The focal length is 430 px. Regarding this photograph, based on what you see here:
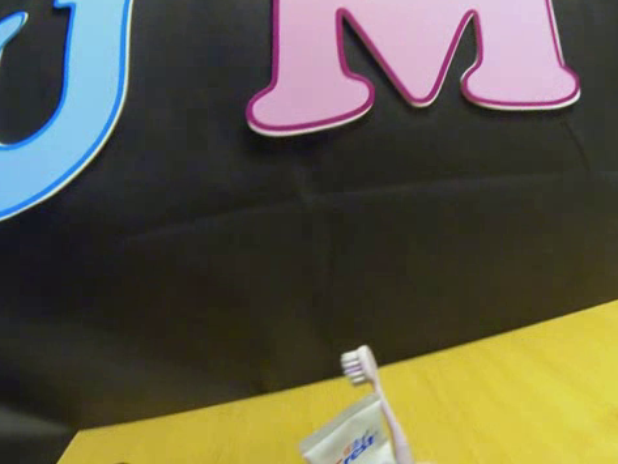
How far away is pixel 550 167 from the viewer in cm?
40.2

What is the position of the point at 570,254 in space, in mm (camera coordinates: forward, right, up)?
(430, 308, -20)

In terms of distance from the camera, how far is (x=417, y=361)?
47.8cm

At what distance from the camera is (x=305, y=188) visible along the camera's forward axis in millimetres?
409

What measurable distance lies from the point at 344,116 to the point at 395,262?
0.177 metres

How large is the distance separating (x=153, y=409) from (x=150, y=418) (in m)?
0.036

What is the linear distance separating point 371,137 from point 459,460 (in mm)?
344

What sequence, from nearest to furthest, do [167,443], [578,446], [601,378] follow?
[578,446], [601,378], [167,443]

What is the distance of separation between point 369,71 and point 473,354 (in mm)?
384

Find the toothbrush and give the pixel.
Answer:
[395,446]

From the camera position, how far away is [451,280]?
1.434 ft

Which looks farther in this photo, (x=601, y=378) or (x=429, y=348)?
(x=429, y=348)

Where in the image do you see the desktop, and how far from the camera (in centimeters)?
(537, 411), 31.5 centimeters

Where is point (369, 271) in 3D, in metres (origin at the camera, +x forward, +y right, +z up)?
(0.433, 0.063, -0.046)

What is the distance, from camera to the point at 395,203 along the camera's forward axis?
1.368 ft

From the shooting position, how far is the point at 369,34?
0.367 m

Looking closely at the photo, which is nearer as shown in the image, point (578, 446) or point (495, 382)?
point (578, 446)

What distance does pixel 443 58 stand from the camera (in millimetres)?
374

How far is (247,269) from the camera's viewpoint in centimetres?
42.9
